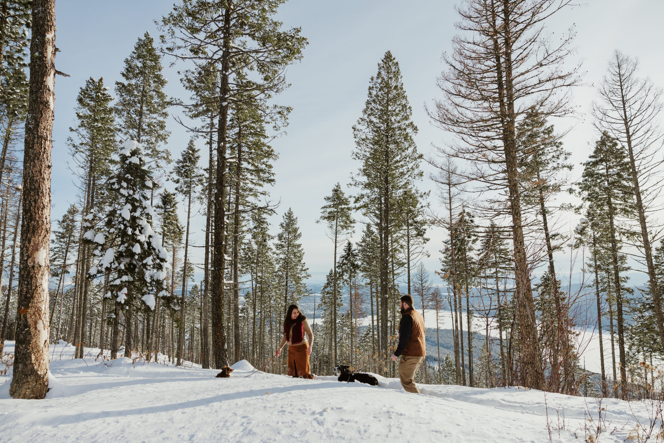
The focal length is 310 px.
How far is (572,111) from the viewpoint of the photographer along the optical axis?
7.74m

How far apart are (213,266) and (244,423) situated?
6550 mm

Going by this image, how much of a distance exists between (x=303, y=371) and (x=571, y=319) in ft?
19.5

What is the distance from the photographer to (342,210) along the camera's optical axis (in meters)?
24.9

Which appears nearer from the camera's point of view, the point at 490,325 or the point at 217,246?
the point at 490,325

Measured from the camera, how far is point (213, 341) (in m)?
8.81

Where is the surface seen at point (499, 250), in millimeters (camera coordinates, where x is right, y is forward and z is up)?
(4284, 7832, -749)

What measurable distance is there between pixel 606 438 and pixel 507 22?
953 cm

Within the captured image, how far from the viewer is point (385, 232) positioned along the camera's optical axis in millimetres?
15846

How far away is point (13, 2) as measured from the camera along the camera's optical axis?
1147cm

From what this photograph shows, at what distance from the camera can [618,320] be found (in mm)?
19437

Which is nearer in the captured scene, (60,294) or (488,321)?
(488,321)

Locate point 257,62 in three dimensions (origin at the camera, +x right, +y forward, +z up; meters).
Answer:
(-2.36, 9.90, 5.08)

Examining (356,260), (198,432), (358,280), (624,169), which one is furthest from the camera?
(358,280)

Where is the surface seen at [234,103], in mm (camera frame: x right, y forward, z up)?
(-3161, 10062, 3821)

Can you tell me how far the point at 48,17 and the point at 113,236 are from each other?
27.8 ft

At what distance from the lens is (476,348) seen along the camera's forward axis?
13.3m

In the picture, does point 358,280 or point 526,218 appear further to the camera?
point 358,280

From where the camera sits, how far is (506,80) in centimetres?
832

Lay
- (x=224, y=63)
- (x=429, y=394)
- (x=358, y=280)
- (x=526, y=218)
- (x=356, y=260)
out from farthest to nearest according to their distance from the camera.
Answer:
(x=358, y=280) > (x=356, y=260) > (x=224, y=63) > (x=526, y=218) > (x=429, y=394)

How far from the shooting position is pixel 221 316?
8949mm

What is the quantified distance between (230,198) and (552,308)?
15351 millimetres

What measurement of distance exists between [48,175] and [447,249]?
2424 cm
